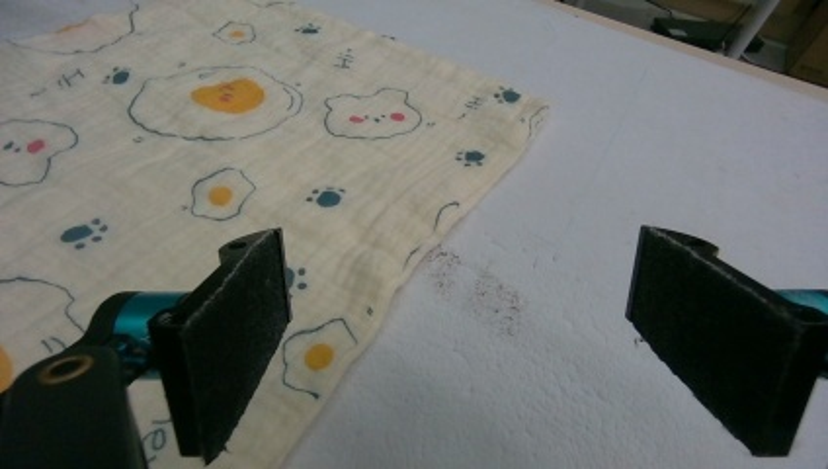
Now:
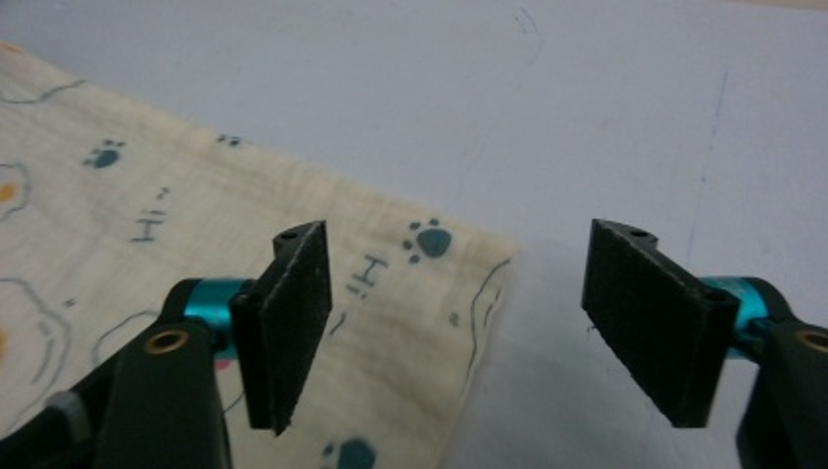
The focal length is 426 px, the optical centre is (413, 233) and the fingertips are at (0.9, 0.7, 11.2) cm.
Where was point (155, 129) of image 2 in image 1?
[340, 26]
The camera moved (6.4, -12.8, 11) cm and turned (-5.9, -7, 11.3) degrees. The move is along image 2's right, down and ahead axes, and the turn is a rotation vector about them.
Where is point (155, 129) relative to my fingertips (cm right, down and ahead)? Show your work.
In image 1: (340, 26)
Lens distortion: small
With the camera's turn undone = (340, 26) rotated by (5.9, 7, -11.3) degrees = (345, -12)
Shift in x = 345 − 155 = 190 px
Pixels from centre = 345 − 413 = -68 px
Depth = (focal length × move right − pixels from centre × move ahead) / shift = (426 × 6.4 − (-68) × 11) / 190 = (2726.4 − (-748)) / 190 = 3474.4 / 190 = 18.3 cm
Right of the camera = (x − centre x) × depth / focal length = (155 − 413) × 18.3 / 426 = -11.1 cm
Down from the camera = (y − centre y) × depth / focal length = (129 − 233) × 18.3 / 426 = -4.5 cm
From the fingertips = (right, down, depth) − fingertips = (-11.1, -4.5, 18.3) − (0.9, 0.7, 11.2) = (-12.0, -5.2, 7.1) cm
Is that point where the fingertips would close? no
